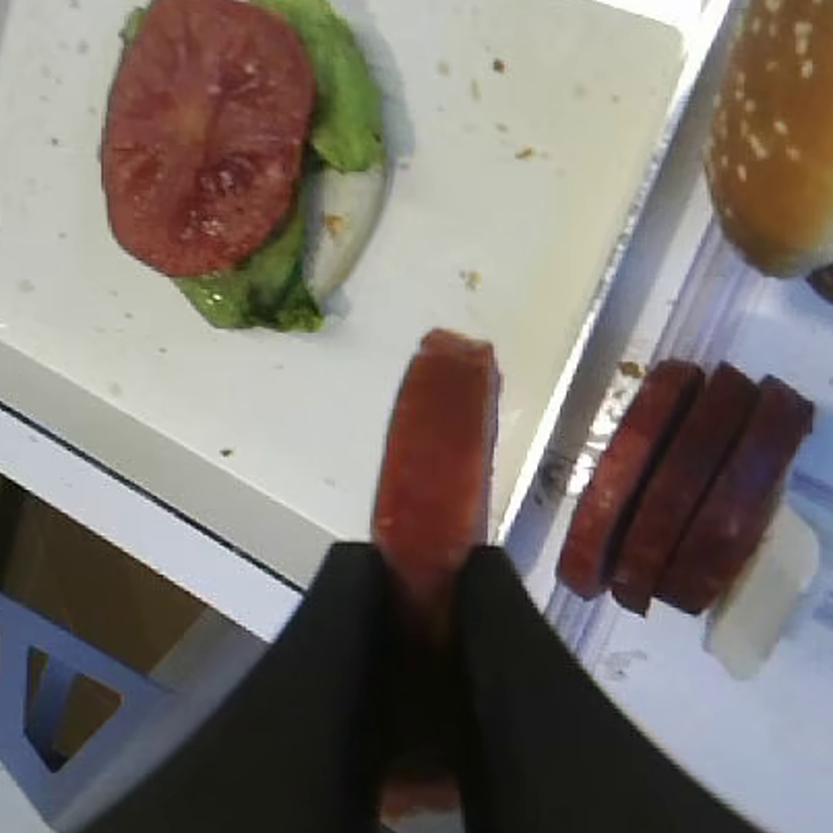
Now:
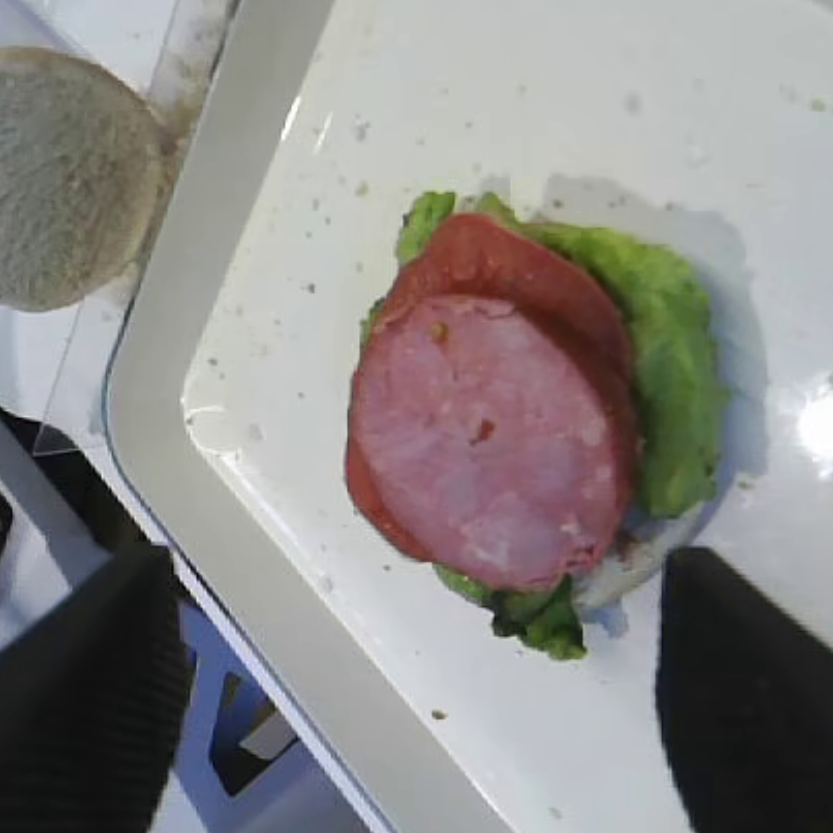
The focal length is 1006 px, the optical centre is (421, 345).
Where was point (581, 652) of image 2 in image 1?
[319, 320]
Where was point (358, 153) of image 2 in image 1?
[74, 19]
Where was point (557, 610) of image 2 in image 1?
[295, 292]
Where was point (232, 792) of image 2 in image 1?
[56, 767]
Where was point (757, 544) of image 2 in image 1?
[420, 203]
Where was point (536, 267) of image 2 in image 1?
[226, 10]
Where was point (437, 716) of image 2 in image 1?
[225, 453]
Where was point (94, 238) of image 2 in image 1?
out of view
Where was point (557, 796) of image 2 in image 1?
[327, 465]
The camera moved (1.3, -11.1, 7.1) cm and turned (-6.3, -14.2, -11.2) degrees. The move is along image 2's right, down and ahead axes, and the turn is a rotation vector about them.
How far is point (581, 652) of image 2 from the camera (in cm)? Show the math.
In image 1: (319, 320)
Lens distortion: small
Corrected for the turn = (319, 320) rotated by (6.3, 14.2, 11.2) degrees = (587, 213)
Shift in y = 213 - 652 = -439 px
Pixels from centre = 213 - 345 = -132 px
Depth = (focal length * move down - pixels from centre * move ahead) / shift = (1006 * (-11.1) - (-132) * 7.1) / (-439) = (-11166.6 - (-937.2)) / (-439) = -10229.4 / (-439) = 23.3 cm
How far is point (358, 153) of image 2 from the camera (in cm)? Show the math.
In image 1: (74, 19)
Lens distortion: small
Corrected for the turn = (74, 19) rotated by (6.3, 14.2, 11.2) degrees = (405, -128)
Shift in y = -128 - 153 = -281 px
Pixels from centre = -128 - 345 = -473 px
Depth = (focal length * move down - pixels from centre * move ahead) / shift = (1006 * (-11.1) - (-473) * 7.1) / (-281) = (-11166.6 - (-3358.3)) / (-281) = -7808.3 / (-281) = 27.8 cm
